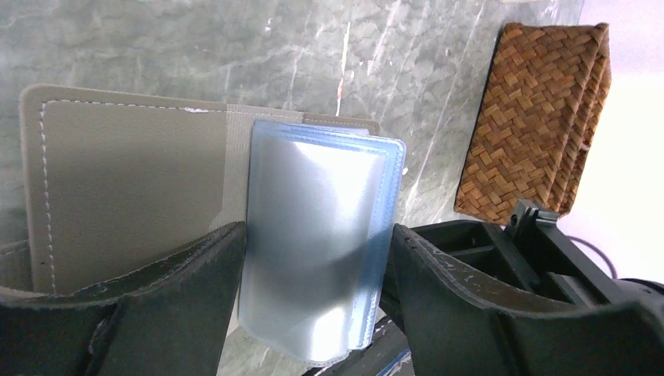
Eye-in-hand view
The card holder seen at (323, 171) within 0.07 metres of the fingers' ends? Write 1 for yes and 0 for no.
1
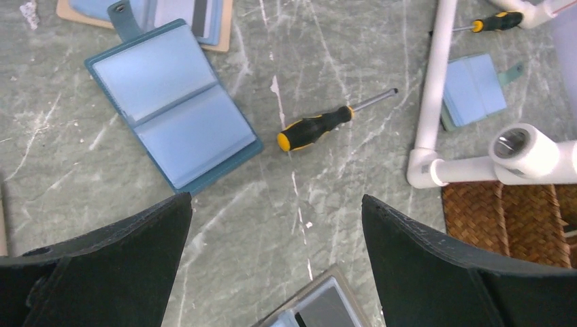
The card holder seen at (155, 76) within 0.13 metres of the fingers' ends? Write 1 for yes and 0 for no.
0
